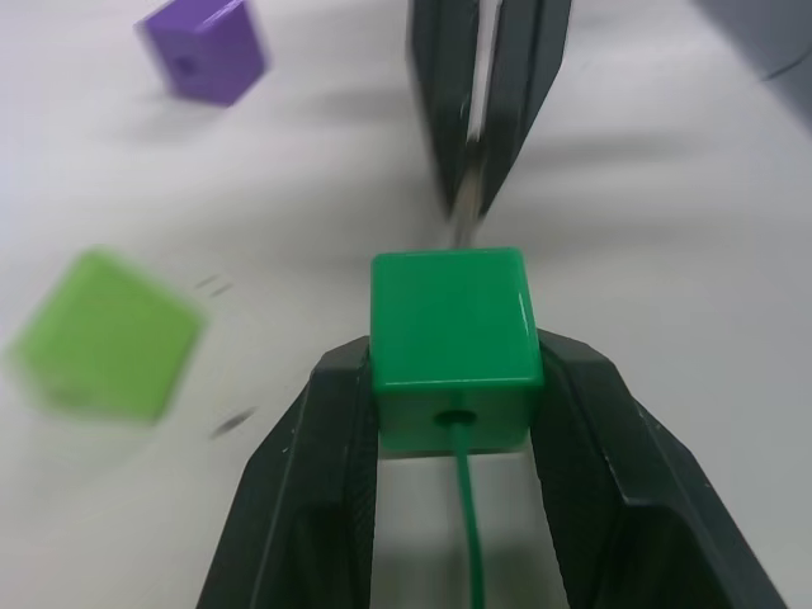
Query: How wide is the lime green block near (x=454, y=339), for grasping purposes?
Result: Around 2.7 centimetres, I'd say.
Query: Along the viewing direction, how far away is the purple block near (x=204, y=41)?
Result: Depth: 16.9 centimetres.
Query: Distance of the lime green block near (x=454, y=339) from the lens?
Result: The lime green block near (x=454, y=339) sits about 8.2 centimetres away.
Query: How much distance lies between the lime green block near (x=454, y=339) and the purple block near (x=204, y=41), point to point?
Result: Roughly 15.0 centimetres in a straight line.
